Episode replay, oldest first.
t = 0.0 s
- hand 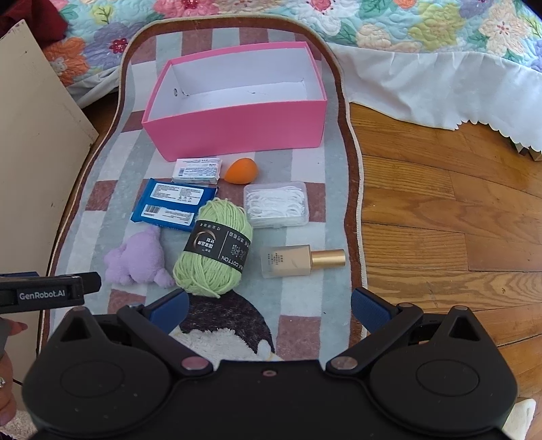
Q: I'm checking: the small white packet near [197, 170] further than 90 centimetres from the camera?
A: no
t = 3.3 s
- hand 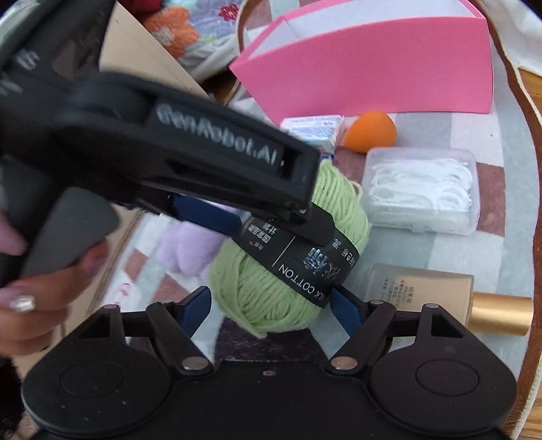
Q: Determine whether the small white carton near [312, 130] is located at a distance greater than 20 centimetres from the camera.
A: yes
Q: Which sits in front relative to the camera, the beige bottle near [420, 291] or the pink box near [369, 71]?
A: the beige bottle
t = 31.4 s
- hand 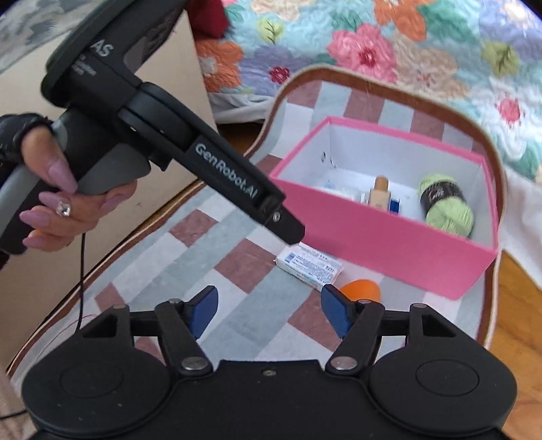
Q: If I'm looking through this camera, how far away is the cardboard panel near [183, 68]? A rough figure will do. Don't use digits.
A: thirty-seven centimetres
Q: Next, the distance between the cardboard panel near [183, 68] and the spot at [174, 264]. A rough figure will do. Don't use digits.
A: thirty-six centimetres
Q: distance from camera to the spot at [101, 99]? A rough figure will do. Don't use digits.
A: eight centimetres
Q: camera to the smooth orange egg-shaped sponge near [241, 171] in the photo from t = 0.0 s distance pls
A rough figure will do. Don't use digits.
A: thirty-seven centimetres
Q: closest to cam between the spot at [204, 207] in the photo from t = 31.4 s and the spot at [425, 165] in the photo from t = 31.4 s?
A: the spot at [425, 165] in the photo from t = 31.4 s
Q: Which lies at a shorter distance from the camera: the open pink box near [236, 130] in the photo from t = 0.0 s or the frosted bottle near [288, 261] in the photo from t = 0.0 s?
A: the frosted bottle
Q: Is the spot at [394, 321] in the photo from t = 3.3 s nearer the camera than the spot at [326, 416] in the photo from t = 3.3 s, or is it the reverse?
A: the spot at [326, 416] in the photo from t = 3.3 s
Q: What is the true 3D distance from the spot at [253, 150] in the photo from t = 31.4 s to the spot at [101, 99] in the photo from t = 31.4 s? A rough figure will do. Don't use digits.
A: fifty centimetres
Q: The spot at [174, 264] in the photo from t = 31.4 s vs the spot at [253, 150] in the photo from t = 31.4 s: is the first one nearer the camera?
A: yes
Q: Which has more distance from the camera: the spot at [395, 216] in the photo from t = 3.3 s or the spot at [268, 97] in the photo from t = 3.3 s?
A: the spot at [268, 97] in the photo from t = 3.3 s
